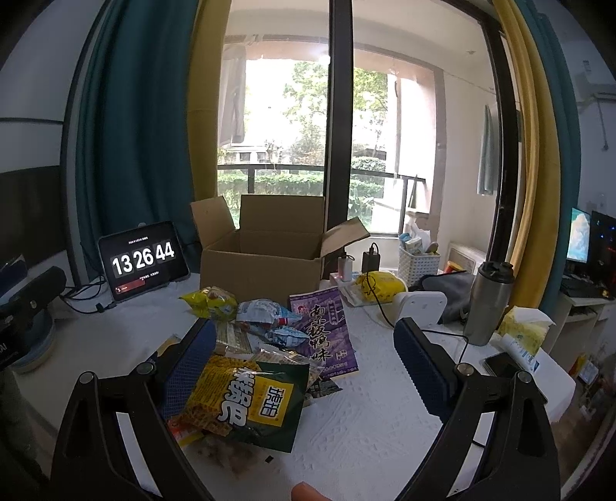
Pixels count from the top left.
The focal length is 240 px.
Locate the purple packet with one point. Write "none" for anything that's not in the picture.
[327, 332]
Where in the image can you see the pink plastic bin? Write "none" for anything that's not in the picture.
none
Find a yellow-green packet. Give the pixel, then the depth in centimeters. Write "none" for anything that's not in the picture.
[212, 301], 39.9 cm
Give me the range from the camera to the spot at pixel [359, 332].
The spot at pixel [359, 332] sits about 45.7 cm away.
